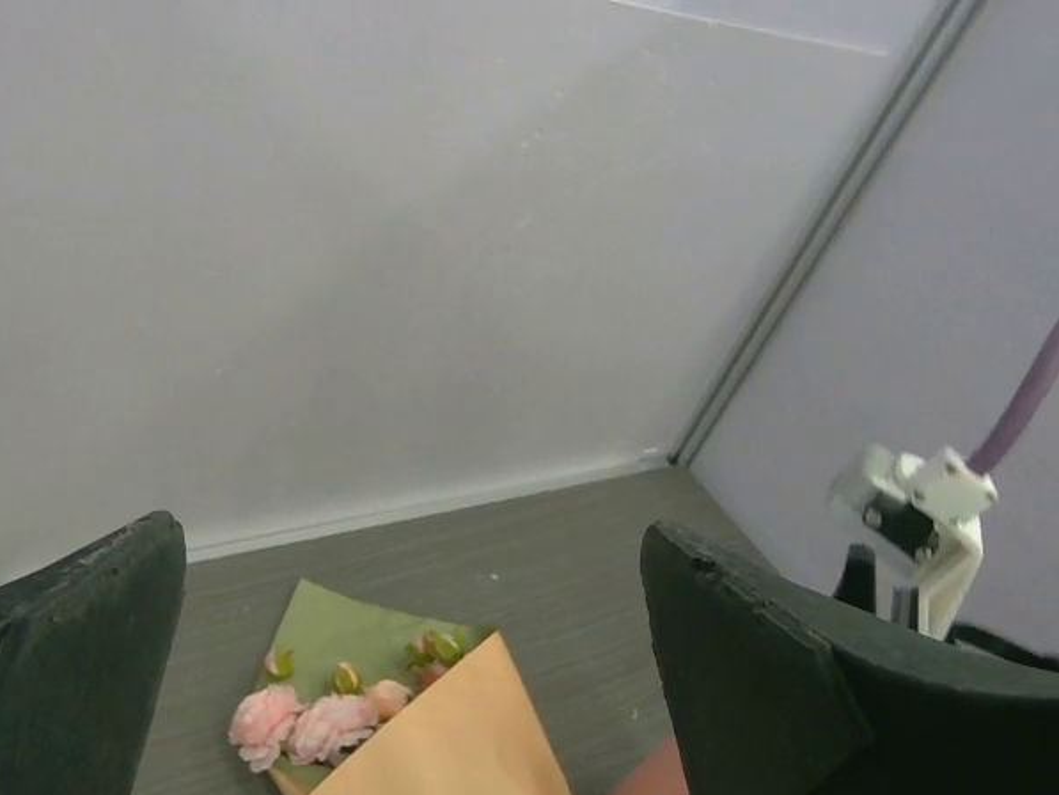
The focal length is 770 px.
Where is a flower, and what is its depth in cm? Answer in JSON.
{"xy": [268, 710], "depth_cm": 62.6}
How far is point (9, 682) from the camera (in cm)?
8.5
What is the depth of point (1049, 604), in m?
0.761
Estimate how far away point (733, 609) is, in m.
0.102
